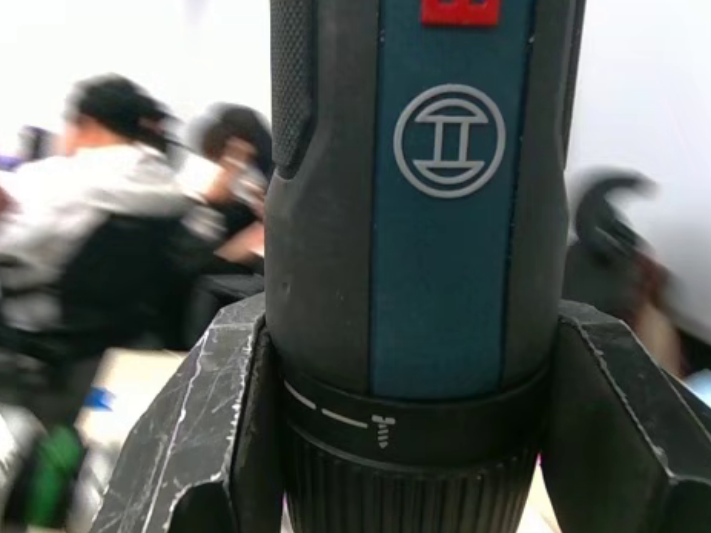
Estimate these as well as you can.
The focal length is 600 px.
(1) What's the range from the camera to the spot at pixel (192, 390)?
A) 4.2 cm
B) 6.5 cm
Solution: B) 6.5 cm
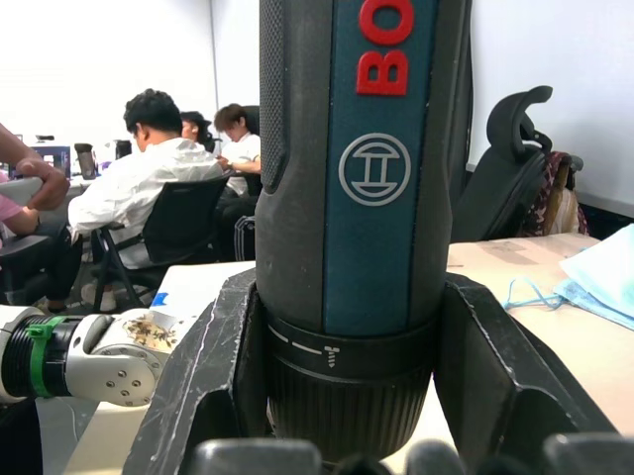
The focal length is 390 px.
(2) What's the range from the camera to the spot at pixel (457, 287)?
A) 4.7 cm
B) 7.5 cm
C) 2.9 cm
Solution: B) 7.5 cm
